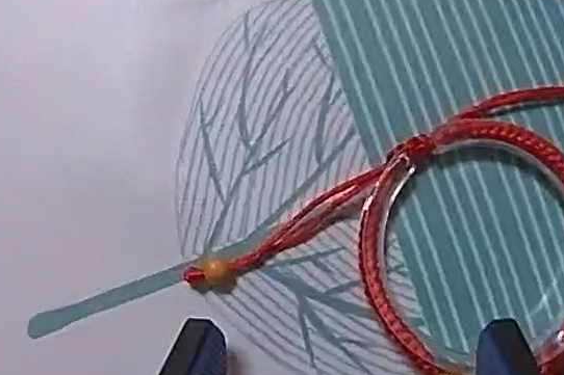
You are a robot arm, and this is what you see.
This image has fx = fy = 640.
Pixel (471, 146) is 0.000 m above the work surface.
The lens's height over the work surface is 0.141 m.
